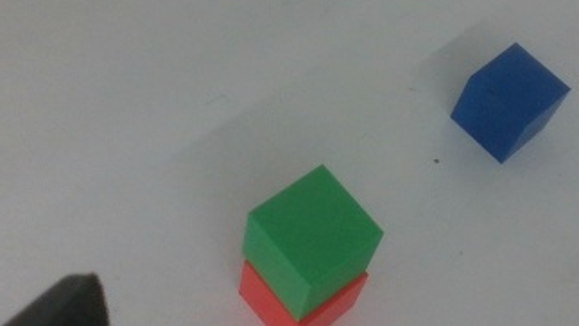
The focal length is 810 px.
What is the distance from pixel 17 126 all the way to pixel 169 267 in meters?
0.15

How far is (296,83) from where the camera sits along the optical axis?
0.62 m

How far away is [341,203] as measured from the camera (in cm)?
41.1

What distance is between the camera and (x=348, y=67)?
62.6 centimetres

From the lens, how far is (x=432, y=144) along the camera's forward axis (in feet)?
1.92

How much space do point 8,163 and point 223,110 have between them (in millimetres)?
150

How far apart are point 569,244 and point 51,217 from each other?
342mm

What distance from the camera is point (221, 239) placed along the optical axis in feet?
1.76

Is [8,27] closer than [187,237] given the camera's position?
No

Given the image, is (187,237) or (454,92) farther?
(454,92)

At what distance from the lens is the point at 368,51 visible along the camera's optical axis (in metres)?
0.64

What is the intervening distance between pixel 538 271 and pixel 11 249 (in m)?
0.34

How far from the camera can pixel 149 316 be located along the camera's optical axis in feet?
1.65

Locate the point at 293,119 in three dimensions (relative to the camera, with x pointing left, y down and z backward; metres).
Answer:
(-0.003, -0.032, -0.597)

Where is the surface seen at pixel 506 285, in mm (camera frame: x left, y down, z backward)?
(-140, 79, -523)

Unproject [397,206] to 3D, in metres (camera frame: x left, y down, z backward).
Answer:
(-0.074, 0.030, -0.555)

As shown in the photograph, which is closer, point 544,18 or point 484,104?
point 484,104

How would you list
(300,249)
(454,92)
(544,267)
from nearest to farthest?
(300,249), (544,267), (454,92)

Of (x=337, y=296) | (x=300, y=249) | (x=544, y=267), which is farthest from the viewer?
(x=544, y=267)

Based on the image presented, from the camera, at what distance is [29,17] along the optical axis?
62.8cm

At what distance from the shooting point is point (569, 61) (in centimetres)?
62.8

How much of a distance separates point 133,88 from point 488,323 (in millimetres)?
301

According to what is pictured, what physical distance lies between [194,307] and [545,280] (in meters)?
0.23
